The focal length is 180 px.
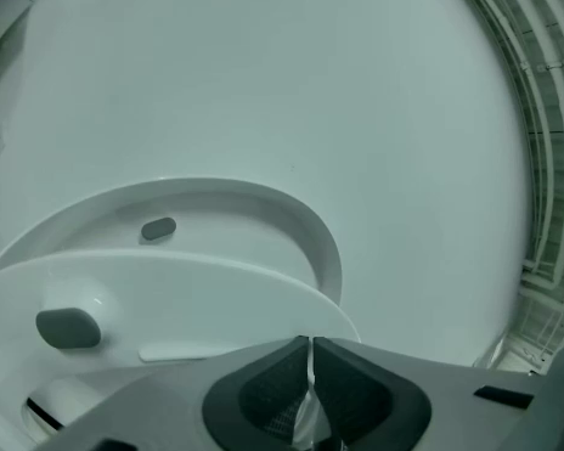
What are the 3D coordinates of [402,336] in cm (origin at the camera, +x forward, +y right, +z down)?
(40.5, 34.8, 32.0)

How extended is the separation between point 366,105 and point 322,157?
0.508 ft

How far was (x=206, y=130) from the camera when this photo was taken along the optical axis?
0.805 feet

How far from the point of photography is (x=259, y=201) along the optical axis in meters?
0.239

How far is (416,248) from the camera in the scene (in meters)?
0.373

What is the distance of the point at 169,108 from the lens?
22.8 cm

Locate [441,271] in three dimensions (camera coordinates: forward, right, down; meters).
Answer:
(0.414, 0.474, 0.129)

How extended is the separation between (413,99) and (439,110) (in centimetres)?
11.4

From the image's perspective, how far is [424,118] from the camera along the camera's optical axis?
0.346 meters

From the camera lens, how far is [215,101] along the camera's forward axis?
24.5 centimetres

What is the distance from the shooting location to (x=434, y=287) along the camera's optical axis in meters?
0.413

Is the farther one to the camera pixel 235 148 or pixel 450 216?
pixel 450 216

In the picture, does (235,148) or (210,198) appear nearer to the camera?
(210,198)

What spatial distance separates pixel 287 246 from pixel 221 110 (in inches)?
8.80

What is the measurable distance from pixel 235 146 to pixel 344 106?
0.210 metres

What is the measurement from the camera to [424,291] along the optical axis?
40.2cm

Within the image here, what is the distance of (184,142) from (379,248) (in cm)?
38.9

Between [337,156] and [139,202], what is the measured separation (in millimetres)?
292

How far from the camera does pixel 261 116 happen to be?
267 millimetres

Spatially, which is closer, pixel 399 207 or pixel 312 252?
pixel 312 252

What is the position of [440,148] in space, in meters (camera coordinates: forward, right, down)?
(0.366, 0.406, -0.217)

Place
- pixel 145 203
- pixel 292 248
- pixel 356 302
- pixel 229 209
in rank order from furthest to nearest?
pixel 356 302
pixel 292 248
pixel 229 209
pixel 145 203

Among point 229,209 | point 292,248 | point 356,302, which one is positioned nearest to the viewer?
point 229,209
